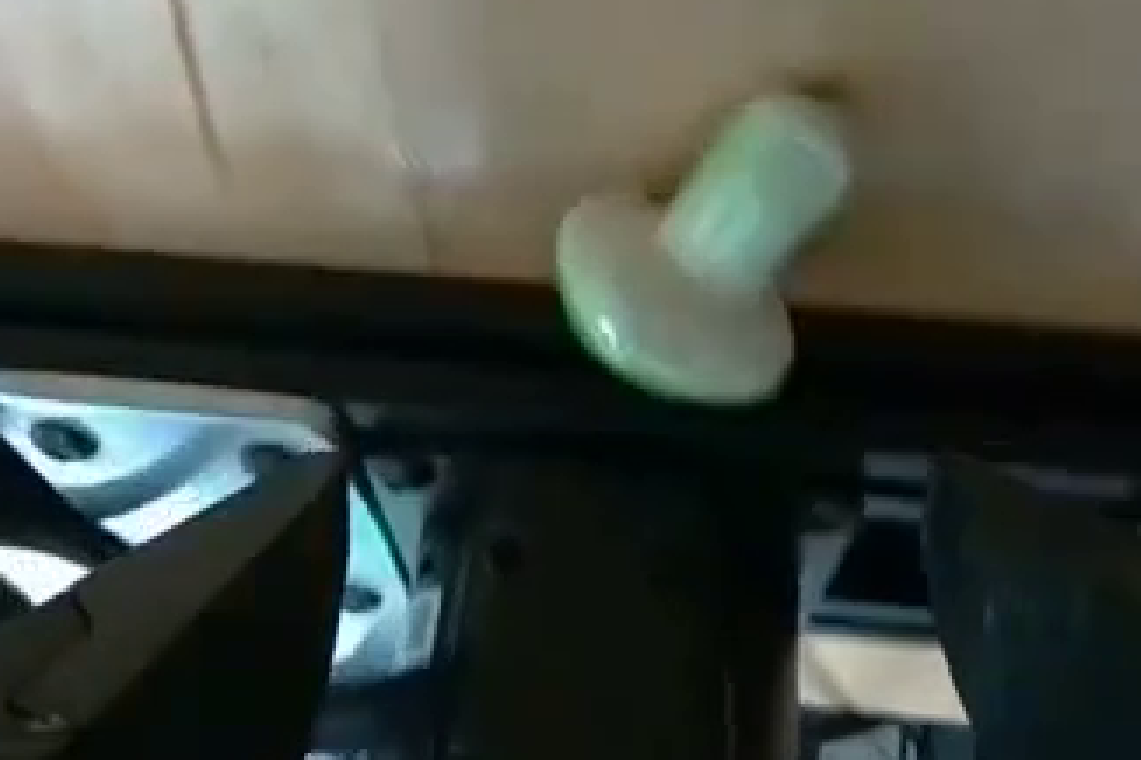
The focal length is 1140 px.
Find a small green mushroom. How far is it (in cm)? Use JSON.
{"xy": [708, 257], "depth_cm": 12.6}
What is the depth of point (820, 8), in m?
0.12
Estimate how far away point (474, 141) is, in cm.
13.9
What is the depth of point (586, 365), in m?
0.15
